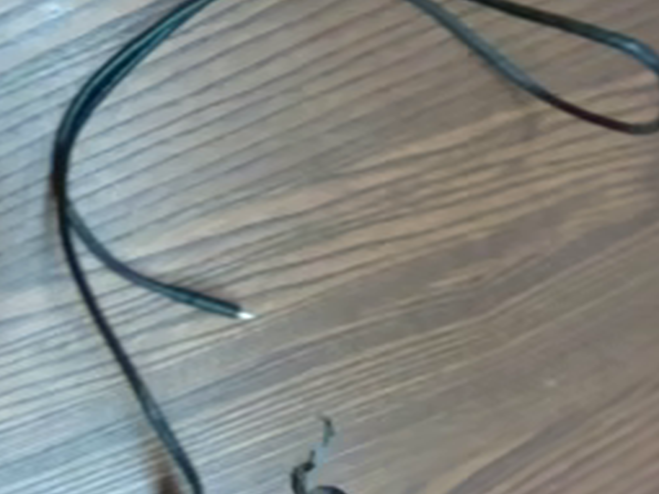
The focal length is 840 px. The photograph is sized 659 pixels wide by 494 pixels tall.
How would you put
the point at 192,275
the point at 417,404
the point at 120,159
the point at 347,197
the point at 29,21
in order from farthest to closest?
the point at 417,404
the point at 347,197
the point at 192,275
the point at 120,159
the point at 29,21

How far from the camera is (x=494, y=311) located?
445 millimetres

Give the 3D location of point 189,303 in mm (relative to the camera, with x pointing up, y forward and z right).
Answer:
(-25, 368, -62)

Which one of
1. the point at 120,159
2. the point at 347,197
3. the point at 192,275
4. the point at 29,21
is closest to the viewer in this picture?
the point at 29,21

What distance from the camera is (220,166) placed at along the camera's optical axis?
36.8cm

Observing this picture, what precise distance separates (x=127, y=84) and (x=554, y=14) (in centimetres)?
21.4

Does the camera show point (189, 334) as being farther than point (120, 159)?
Yes

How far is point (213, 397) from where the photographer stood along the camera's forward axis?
0.382 meters

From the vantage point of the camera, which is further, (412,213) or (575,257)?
(575,257)

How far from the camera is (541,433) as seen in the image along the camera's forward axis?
0.469 metres

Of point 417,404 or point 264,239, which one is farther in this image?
point 417,404

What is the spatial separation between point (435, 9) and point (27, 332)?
0.236 metres

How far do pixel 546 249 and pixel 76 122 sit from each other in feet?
0.807

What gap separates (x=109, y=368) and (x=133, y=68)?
130mm

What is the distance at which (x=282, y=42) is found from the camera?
1.223ft

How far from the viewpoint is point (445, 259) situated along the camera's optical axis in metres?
0.427

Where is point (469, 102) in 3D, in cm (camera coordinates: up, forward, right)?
(6.9, 42.0, 6.3)

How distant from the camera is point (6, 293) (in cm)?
33.2

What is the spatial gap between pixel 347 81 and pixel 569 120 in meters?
0.123

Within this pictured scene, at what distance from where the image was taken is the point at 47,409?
34.8cm

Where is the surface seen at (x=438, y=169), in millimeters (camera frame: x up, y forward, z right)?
(37, 417, 49)

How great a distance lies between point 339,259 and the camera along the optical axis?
15.80 inches

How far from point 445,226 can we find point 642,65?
0.134 metres
